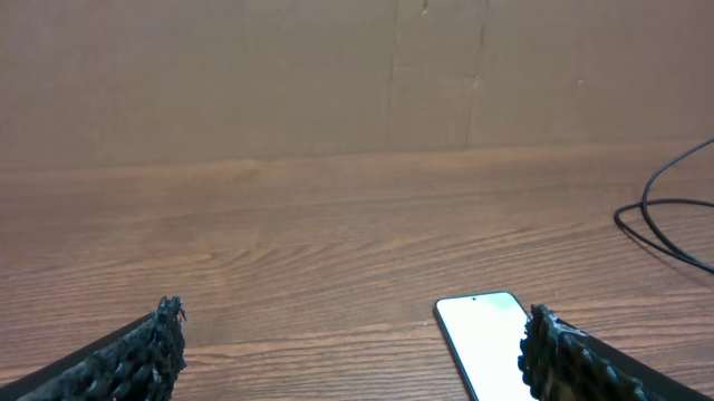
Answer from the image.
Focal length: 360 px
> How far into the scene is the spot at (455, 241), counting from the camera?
0.413m
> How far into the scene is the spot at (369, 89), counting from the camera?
0.587m
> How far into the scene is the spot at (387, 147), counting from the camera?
0.639m
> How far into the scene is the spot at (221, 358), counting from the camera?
0.281m
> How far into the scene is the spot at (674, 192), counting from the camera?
0.514m
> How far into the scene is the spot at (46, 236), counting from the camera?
0.416m
